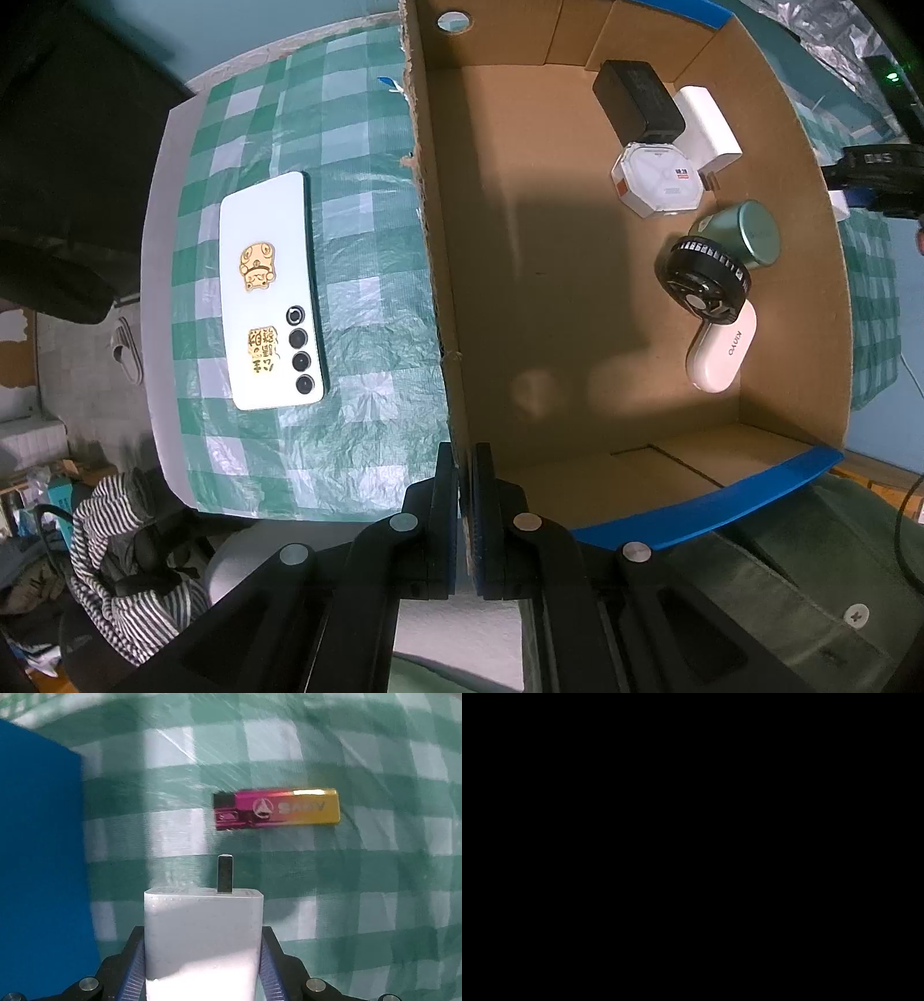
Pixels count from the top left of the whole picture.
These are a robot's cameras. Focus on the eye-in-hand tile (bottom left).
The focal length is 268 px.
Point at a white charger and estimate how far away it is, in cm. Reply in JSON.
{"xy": [203, 946], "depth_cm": 10.6}
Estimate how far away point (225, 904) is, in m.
0.105
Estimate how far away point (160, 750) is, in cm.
16.7
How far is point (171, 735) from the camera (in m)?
0.165
